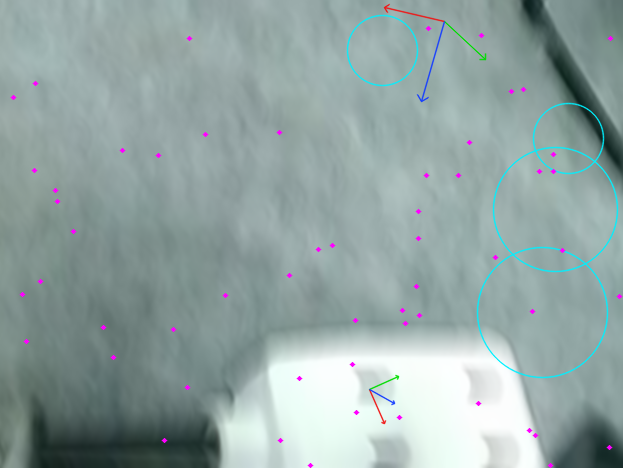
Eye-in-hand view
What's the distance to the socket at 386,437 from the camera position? 7.1 inches
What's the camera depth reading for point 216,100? 8.9 inches
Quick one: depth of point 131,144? 8.3 inches
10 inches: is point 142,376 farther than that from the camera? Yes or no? no
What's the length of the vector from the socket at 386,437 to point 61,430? 2.1 inches
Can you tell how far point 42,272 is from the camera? 7.5 inches
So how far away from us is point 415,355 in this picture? 7.5 inches
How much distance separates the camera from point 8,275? 7.3 inches
